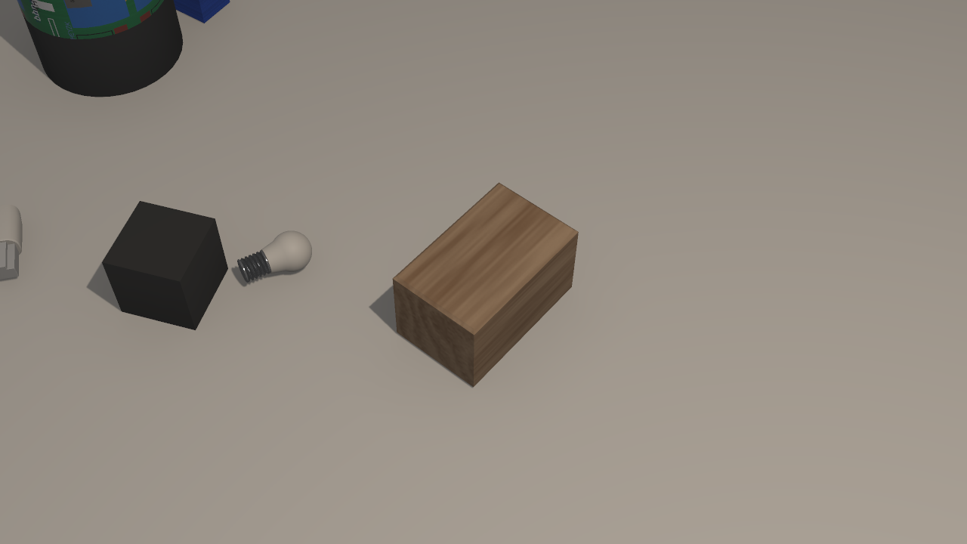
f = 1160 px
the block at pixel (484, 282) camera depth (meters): 0.491
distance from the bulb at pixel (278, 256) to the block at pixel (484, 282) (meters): 0.104
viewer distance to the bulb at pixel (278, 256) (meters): 0.534
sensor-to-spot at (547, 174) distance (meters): 0.588
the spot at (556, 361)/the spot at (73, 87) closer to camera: spot at (556, 361)
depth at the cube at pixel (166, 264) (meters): 0.503
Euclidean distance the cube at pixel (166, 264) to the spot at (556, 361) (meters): 0.176
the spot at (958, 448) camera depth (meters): 0.495
